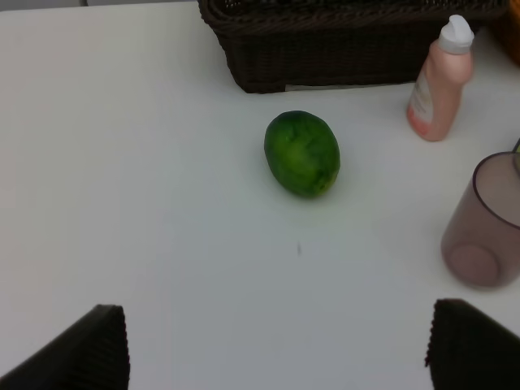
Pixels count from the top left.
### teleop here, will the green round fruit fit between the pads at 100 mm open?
Yes.

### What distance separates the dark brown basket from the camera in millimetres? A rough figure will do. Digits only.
487

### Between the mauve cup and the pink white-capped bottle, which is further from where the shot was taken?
pink white-capped bottle

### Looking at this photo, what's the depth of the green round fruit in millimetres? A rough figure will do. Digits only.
421

